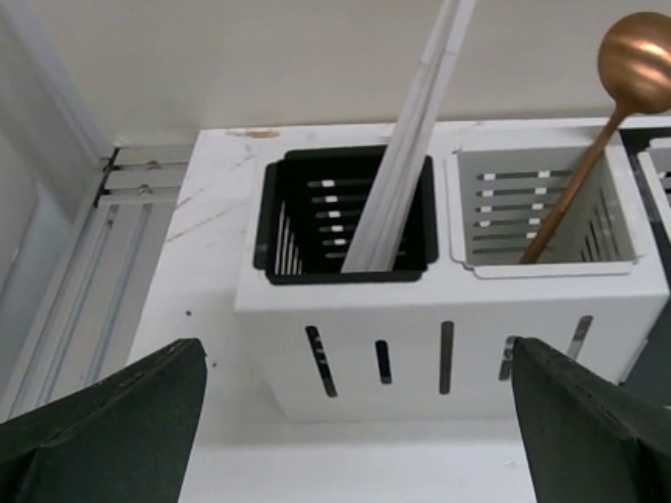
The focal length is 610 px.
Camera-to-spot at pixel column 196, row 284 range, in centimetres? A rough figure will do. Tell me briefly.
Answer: Approximately 45 centimetres.
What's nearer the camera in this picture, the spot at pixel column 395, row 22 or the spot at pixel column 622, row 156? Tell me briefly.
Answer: the spot at pixel column 622, row 156
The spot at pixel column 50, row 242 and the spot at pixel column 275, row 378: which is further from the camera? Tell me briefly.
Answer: Looks like the spot at pixel column 50, row 242.
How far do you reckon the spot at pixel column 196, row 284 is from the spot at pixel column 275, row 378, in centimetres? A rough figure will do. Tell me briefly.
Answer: Close to 15 centimetres.
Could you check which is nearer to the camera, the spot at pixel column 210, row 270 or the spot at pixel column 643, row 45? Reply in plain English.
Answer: The spot at pixel column 643, row 45, by the look of it.
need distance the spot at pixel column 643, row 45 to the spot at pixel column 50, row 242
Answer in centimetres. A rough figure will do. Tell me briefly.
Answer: Close to 54 centimetres.
